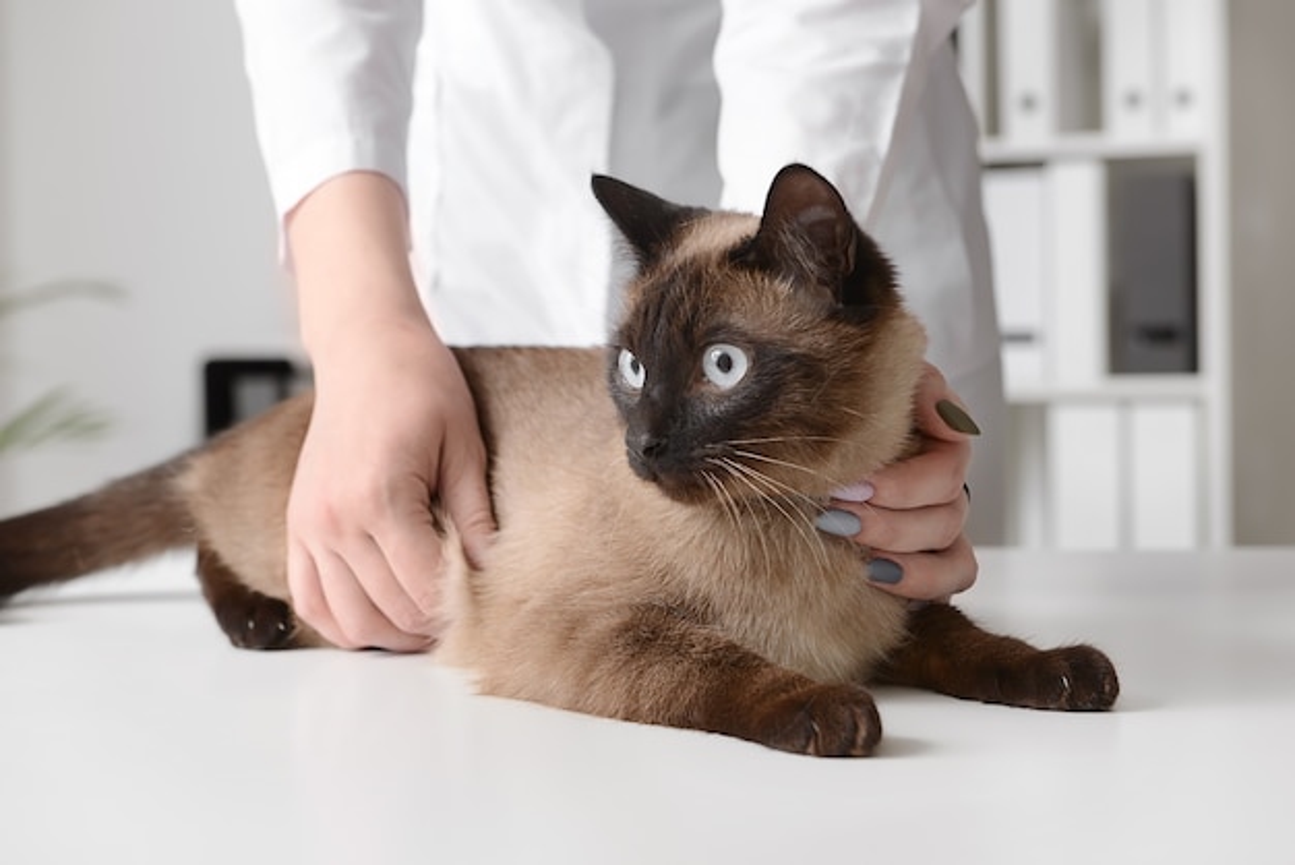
Question: Next: the binder on shelf at (1018, 267) or point (274, 104), which is closer to the camera?
Answer: point (274, 104)

Question: In this picture, how far from the camera is point (954, 185), in metres? Digits only.
Answer: 2.0

Question: Is point (50, 40) more than 3 meters from where the picture was taken?
Answer: yes

